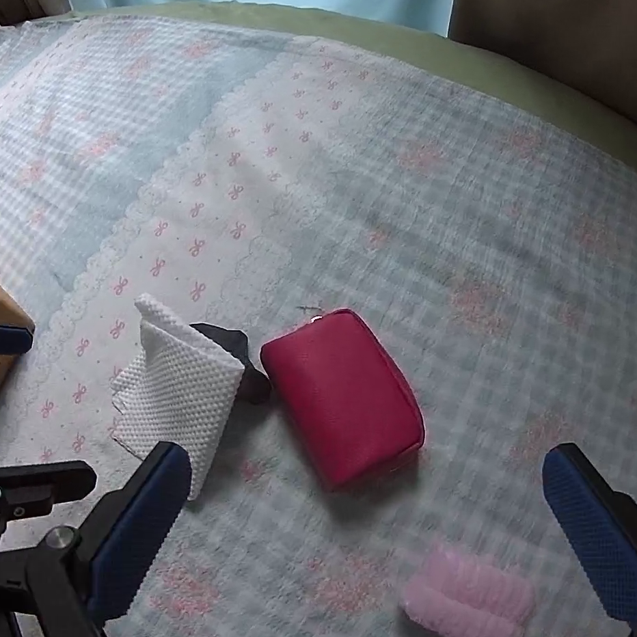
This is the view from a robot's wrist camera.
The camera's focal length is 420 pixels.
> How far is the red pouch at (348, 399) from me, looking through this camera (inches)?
Approx. 9.4 inches
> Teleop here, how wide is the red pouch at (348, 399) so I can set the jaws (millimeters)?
Approx. 70 millimeters
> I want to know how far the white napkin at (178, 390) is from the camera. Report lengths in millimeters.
Approx. 243 millimeters
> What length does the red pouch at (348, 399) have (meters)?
Approx. 0.100 meters
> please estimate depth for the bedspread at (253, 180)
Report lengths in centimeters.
Approx. 35.1 centimeters
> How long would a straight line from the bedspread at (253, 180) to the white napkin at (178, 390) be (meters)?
Approx. 0.204 meters
